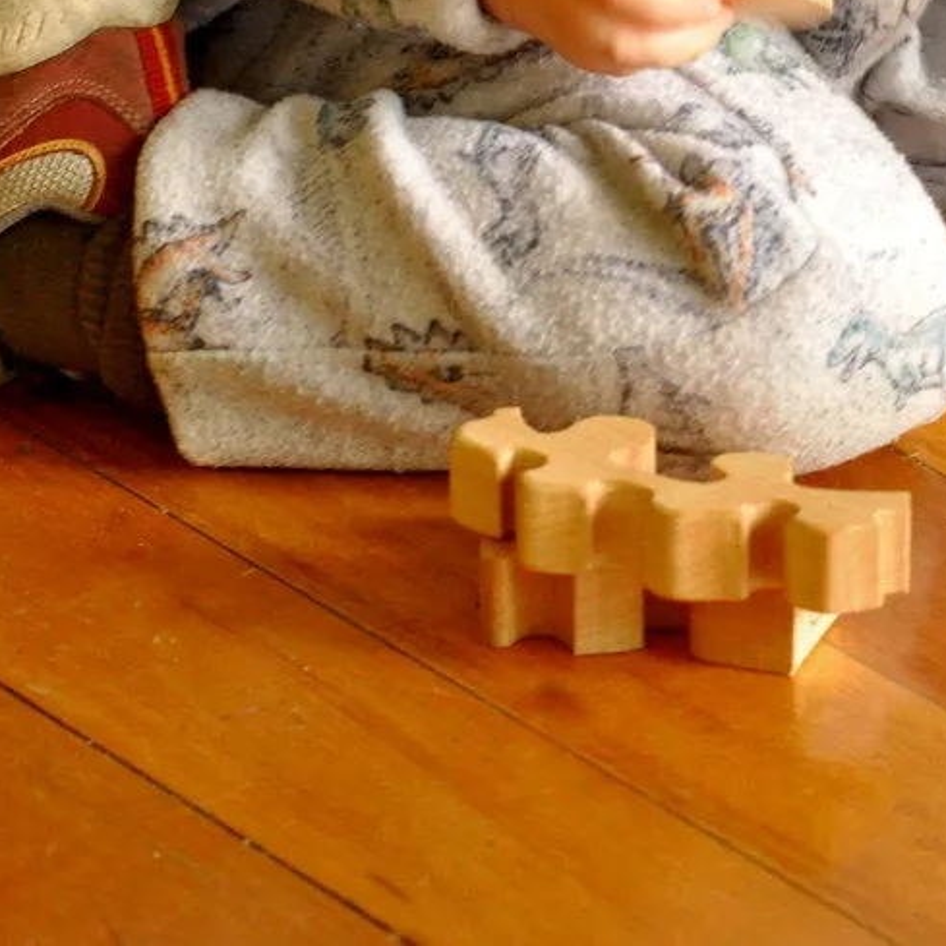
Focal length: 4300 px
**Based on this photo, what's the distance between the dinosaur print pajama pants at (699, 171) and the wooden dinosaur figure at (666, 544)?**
roughly 0.15 m

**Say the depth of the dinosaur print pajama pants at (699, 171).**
roughly 1.34 m

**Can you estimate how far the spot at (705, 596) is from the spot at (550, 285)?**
roughly 0.14 m

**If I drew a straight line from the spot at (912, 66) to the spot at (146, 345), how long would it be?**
roughly 0.29 m

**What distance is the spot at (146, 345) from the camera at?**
roughly 1.34 m

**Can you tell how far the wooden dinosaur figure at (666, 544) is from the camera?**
roughly 1.23 m

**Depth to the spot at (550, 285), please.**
roughly 1.33 m

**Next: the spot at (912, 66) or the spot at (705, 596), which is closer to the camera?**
the spot at (705, 596)

